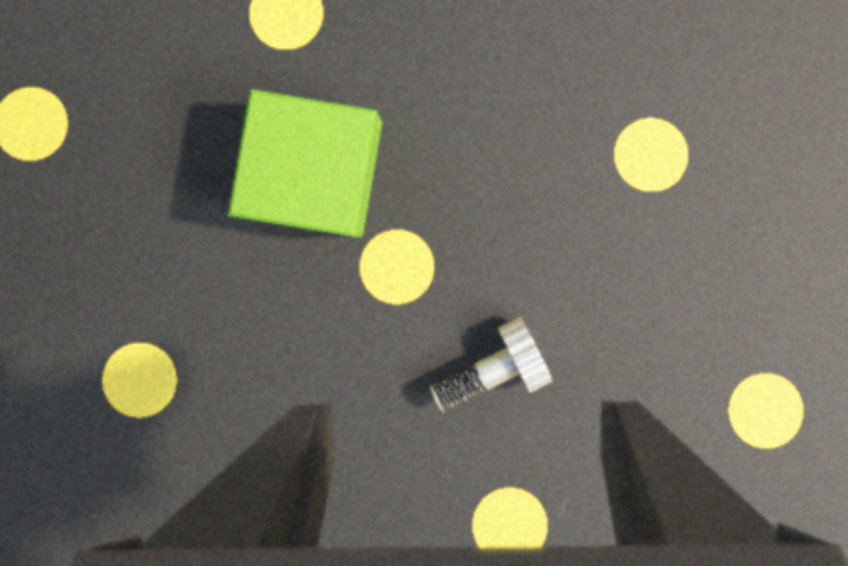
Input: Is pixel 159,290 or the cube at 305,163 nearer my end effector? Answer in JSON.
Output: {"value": "cube at 305,163"}
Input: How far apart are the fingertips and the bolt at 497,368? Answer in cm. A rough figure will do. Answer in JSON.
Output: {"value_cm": 10}
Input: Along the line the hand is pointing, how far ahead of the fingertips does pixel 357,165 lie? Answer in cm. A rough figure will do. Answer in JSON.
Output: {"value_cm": 9}
